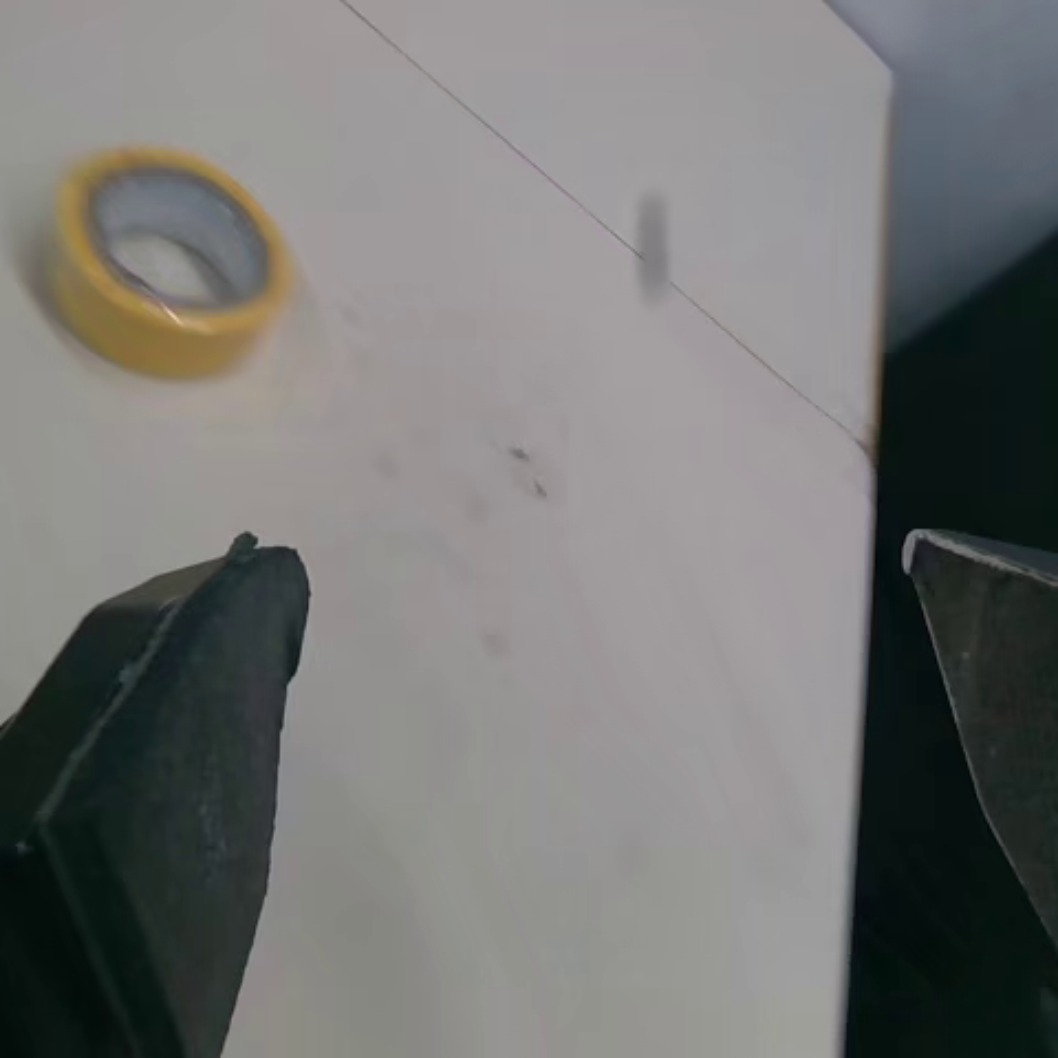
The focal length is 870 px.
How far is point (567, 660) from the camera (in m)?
0.226
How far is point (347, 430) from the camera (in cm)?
21.8
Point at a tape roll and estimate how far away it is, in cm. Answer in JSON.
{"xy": [173, 270], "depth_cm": 20.2}
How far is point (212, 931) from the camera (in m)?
0.069
